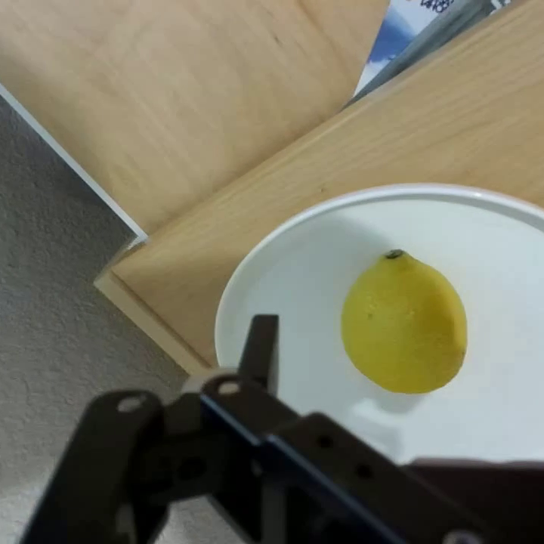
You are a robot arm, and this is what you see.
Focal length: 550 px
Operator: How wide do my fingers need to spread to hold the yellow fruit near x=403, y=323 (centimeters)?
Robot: 7.0
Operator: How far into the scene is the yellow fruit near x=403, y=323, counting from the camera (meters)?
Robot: 0.283
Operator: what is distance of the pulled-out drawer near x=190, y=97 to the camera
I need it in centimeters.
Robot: 32.6
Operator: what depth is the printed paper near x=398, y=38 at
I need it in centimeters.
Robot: 28.6
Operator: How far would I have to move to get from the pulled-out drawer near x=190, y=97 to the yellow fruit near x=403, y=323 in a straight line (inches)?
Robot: 7.1
